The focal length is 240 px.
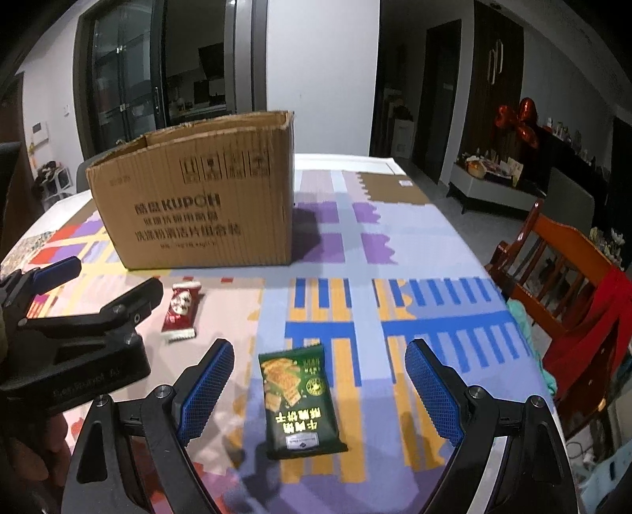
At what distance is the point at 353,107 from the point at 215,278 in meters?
1.30

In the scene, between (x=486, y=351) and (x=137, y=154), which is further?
(x=486, y=351)

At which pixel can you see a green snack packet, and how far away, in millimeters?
(298, 399), 155 millimeters

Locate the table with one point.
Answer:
[415,253]

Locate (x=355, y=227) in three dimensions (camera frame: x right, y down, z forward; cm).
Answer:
(5.0, -6.2, 33.6)

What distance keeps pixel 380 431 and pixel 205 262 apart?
0.24 metres

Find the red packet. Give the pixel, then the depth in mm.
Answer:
(182,312), 197 mm

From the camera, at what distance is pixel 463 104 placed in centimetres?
164.4

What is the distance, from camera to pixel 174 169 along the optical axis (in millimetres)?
178

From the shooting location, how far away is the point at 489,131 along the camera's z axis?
1.69m

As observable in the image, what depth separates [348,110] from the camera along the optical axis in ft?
3.73

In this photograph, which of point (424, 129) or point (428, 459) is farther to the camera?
point (424, 129)

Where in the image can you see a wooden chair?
(561, 257)

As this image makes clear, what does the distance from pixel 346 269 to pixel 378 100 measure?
3.74m

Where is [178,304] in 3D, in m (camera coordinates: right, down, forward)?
(-0.133, 0.031, 0.203)

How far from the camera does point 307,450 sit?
0.13 meters

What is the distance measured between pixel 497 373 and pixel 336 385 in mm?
155

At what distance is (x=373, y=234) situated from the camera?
12.83 inches

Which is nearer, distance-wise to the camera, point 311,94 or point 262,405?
point 262,405

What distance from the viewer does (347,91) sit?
41.59 inches

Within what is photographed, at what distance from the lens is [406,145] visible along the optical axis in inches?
119.12
